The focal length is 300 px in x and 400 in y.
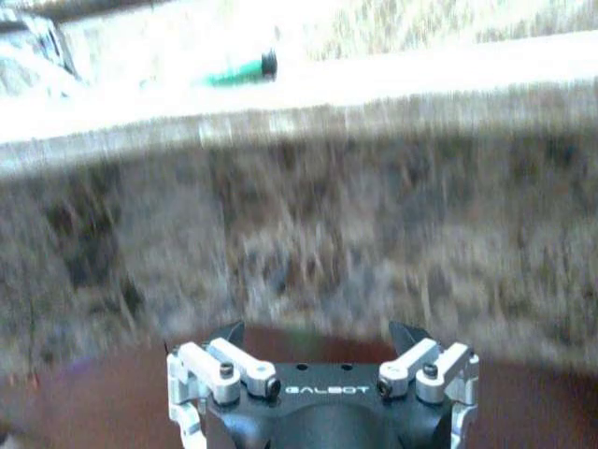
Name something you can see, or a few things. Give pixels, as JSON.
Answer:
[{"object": "green cylinder", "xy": [237, 70]}]

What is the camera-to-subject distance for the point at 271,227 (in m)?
0.461

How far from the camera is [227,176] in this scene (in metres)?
0.448

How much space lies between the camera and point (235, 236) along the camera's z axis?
1.543 ft

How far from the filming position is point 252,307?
1.629ft
